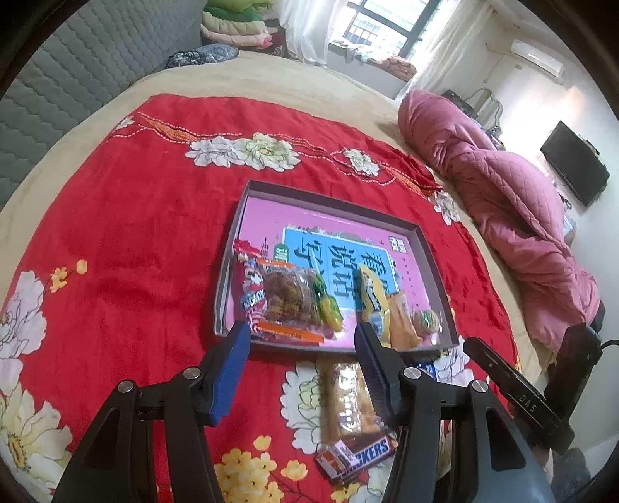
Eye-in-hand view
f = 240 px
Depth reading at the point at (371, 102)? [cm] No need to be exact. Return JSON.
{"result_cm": 101}
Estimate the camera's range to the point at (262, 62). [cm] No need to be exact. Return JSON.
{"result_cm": 92}
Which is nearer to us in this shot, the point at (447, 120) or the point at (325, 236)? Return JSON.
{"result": "point at (325, 236)"}
